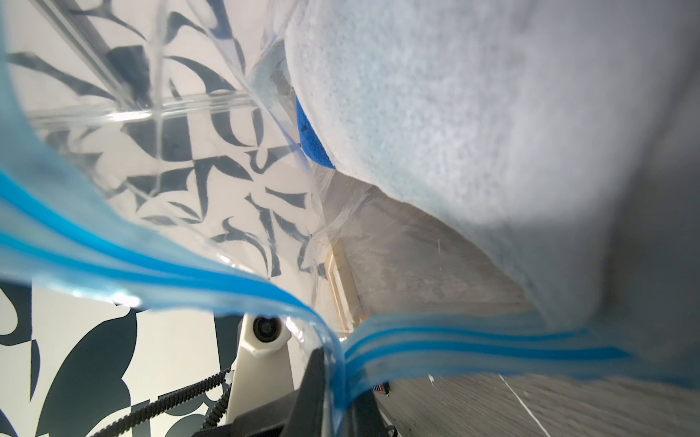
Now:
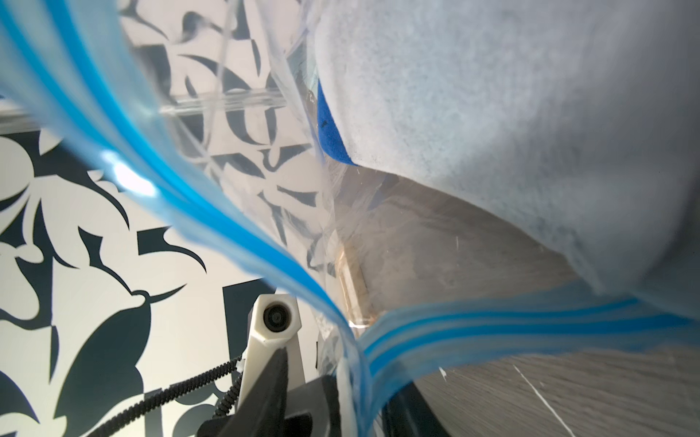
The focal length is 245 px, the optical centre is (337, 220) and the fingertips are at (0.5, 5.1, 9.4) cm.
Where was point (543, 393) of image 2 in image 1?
[528, 403]
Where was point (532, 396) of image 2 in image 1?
[517, 405]
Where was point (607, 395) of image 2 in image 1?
[590, 408]
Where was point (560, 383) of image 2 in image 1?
[543, 393]
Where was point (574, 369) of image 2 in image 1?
[557, 379]
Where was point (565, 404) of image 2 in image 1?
[549, 415]
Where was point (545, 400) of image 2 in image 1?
[530, 411]
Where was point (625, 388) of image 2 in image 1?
[607, 400]
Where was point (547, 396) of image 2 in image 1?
[531, 406]
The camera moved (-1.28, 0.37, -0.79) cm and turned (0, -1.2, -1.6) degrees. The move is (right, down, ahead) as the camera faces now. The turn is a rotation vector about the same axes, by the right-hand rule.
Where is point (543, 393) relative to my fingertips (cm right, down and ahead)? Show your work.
Same point in image 1: (528, 403)
Lens distortion: small
With the camera's turn undone = (528, 403) rotated by (0, 1.2, 1.6) degrees = (531, 411)
Disparity in y = 411 - 393 = 18 px
Pixels from centre = 411 - 220 = 191 px
Depth = (focal length · move down - pixels from centre · move ahead) / disparity = (245 · 0.37 - 191 · (-0.79)) / 18 = (90.65 - (-150.89)) / 18 = 241.54 / 18 = 13.4 cm
Right of the camera ≈ 11.4 cm
Down from the camera ≈ 8.9 cm
From the fingertips = (right, down, depth) - fingertips = (11.4, 8.9, 13.4) - (0.5, 5.1, 9.4) = (10.9, 3.8, 4.0) cm
Between the fingers? no
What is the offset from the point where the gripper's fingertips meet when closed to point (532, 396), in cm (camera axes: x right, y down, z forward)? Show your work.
Same point in image 1: (517, 405)
Lens distortion: small
With the camera's turn undone = (517, 405) rotated by (0, 1.2, 1.6) degrees = (520, 413)
Disparity in y = 413 - 396 = 17 px
Pixels from centre = 413 - 220 = 193 px
Depth = (focal length · move down - pixels from centre · move ahead) / disparity = (245 · 0.37 - 193 · (-0.79)) / 17 = (90.65 - (-152.47)) / 17 = 243.12 / 17 = 14.3 cm
Right of the camera ≈ 11.5 cm
Down from the camera ≈ 9.6 cm
From the fingertips = (right, down, depth) - fingertips = (11.5, 9.6, 14.3) - (0.5, 5.1, 9.4) = (11.0, 4.5, 4.9) cm
Between the fingers? no
